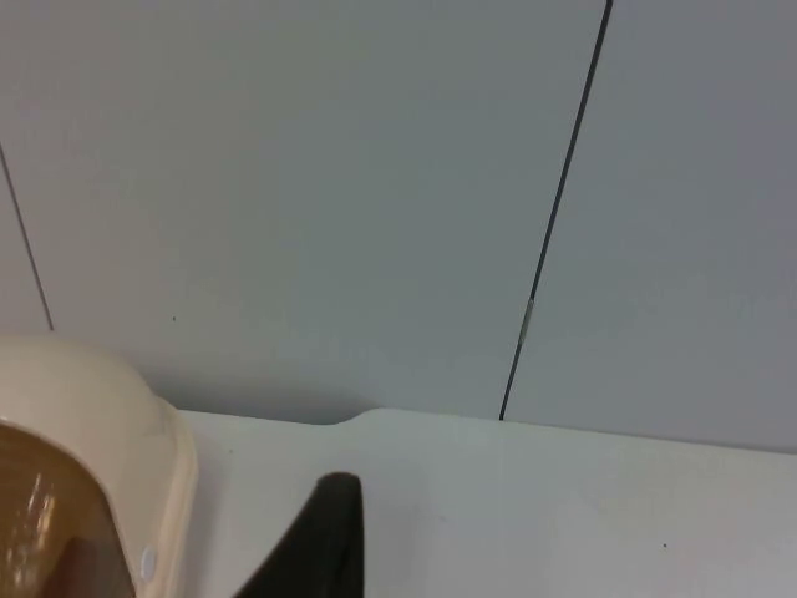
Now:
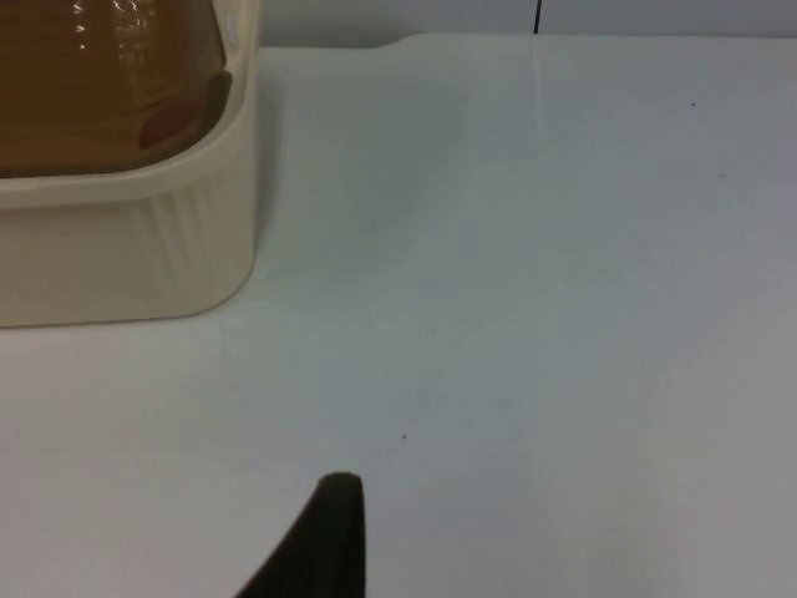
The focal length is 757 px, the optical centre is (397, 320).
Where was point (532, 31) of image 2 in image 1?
[498, 417]
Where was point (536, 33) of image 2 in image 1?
[502, 419]
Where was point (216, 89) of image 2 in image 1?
out of view
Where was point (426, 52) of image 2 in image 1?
[384, 440]
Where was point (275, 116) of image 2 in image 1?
[209, 528]
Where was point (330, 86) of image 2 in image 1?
[276, 484]
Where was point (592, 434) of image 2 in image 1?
out of view
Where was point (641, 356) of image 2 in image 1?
out of view
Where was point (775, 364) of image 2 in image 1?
out of view
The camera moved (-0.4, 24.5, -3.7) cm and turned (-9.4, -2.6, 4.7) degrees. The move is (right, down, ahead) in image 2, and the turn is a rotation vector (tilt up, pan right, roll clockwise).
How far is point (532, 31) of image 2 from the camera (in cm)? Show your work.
Match in image 1: (498, 417)
Lens distortion: small
With the camera's turn undone = (498, 417) rotated by (9.4, 2.6, -4.7) degrees = (535, 283)
Disparity in y = 283 - 31 = 252 px
Pixels from centre = 283 - 320 = -37 px
Depth = (focal length * move down - pixels from centre * move ahead) / disparity = (757 * 24.5 - (-37) * (-3.7)) / 252 = (18546.5 - 136.9) / 252 = 18409.6 / 252 = 73.1 cm
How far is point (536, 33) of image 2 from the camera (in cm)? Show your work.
Match in image 1: (502, 419)
Lens distortion: small
With the camera's turn undone = (502, 419) rotated by (9.4, 2.6, -4.7) degrees = (539, 284)
Disparity in y = 284 - 33 = 251 px
Pixels from centre = 284 - 320 = -36 px
Depth = (focal length * move down - pixels from centre * move ahead) / disparity = (757 * 24.5 - (-36) * (-3.7)) / 251 = (18546.5 - 133.2) / 251 = 18413.3 / 251 = 73.4 cm
